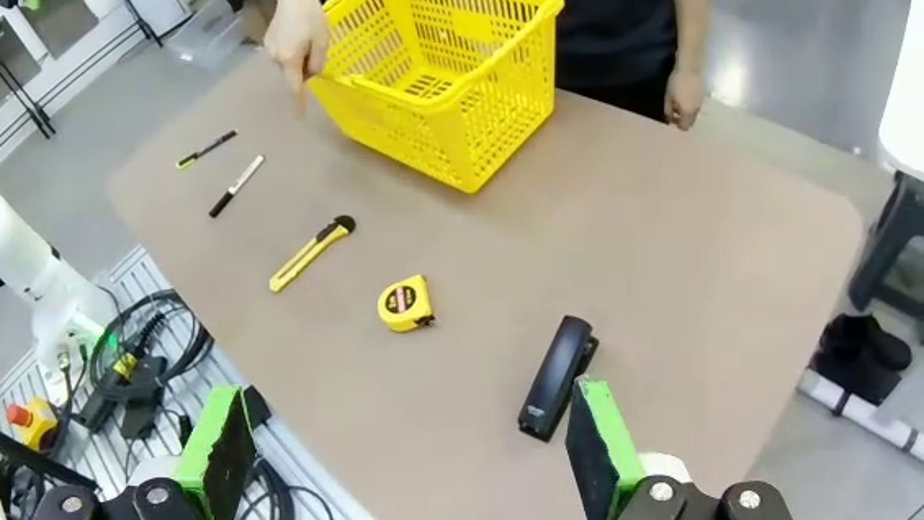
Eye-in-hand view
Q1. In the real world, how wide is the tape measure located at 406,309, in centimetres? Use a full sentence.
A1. The real-world width of the tape measure located at 406,309 is close to 5.9 cm.

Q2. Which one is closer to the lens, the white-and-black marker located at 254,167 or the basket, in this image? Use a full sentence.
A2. Checking the white-and-black marker located at 254,167 against the basket, the one with less depth is the basket.

